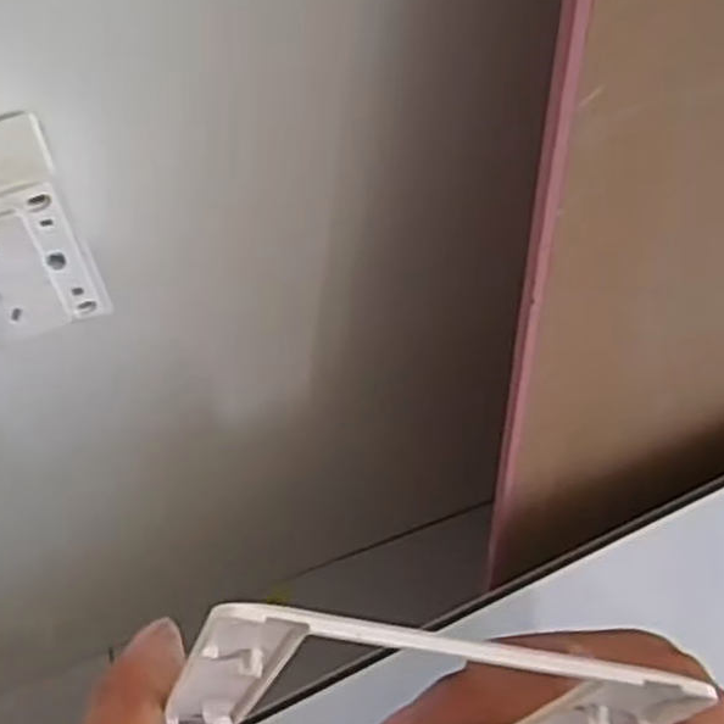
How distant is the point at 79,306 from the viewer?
387mm

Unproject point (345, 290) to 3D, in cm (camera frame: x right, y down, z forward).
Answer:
(-1.0, -3.9, 53.1)

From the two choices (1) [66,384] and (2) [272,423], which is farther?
(2) [272,423]

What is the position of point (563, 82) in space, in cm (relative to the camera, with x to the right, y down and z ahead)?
(7.0, -9.8, 34.7)

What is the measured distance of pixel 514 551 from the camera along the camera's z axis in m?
0.590

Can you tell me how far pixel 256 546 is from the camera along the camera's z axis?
863mm

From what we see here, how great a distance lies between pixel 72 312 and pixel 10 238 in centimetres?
5.3

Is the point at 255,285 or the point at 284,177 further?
the point at 255,285

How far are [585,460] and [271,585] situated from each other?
410 millimetres

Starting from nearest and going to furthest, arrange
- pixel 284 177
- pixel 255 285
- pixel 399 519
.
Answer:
pixel 284 177 → pixel 255 285 → pixel 399 519

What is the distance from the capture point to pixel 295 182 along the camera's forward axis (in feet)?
1.470

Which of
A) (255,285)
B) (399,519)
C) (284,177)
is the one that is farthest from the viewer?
(399,519)

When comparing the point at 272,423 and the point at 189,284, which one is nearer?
the point at 189,284

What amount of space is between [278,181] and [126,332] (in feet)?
0.377

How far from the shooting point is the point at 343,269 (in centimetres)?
51.3

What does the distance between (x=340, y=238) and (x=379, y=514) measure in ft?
1.455

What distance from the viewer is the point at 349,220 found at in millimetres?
480

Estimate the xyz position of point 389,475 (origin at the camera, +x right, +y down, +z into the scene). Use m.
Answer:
(0.024, 0.105, 0.870)

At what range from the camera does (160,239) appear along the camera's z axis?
44.4cm

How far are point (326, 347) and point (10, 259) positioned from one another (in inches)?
9.89

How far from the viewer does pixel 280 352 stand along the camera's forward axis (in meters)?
0.555

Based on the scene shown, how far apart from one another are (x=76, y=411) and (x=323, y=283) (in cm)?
16.3

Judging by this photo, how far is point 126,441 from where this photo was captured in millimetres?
595
